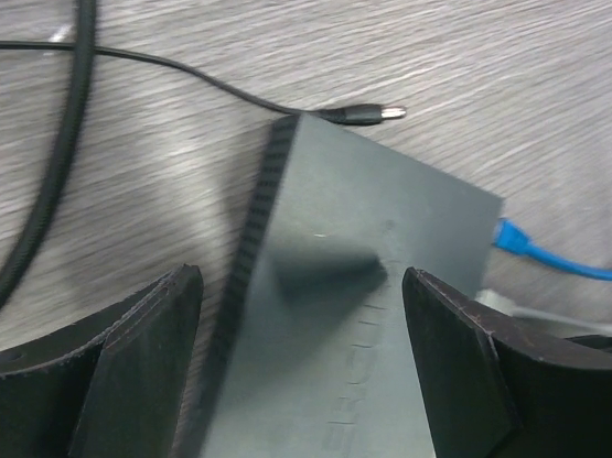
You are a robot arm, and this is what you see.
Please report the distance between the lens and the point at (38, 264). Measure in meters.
0.133 m
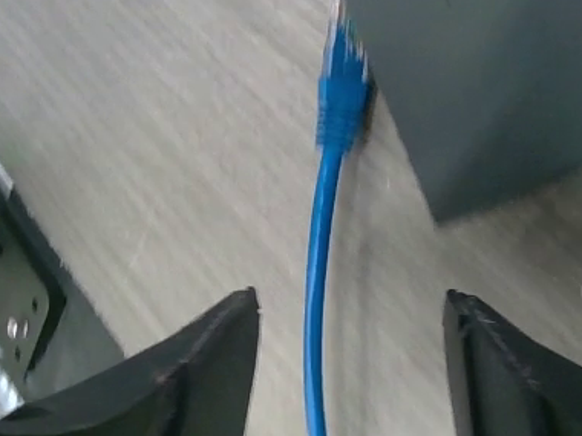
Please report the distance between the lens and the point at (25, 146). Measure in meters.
0.320 m
